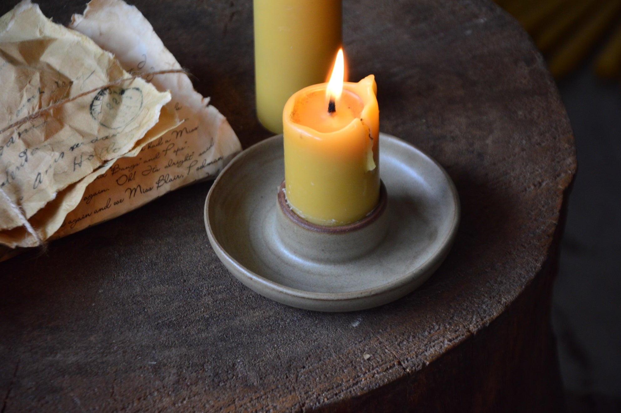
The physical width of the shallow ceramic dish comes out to 137 millimetres.
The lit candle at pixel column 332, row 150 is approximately 48 millimetres in width.
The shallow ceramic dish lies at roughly 445 millimetres from the camera.
